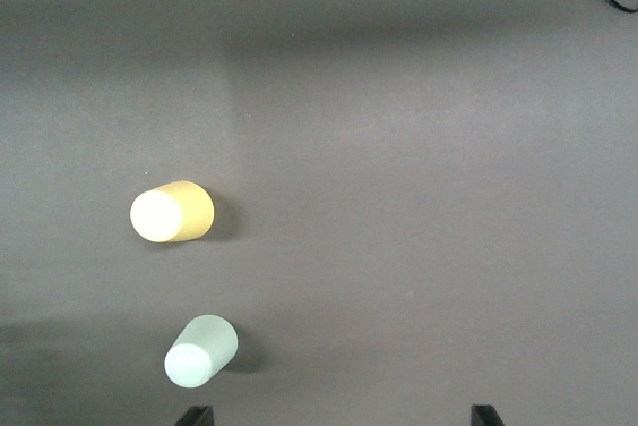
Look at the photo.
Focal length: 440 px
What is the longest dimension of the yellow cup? 9.9cm
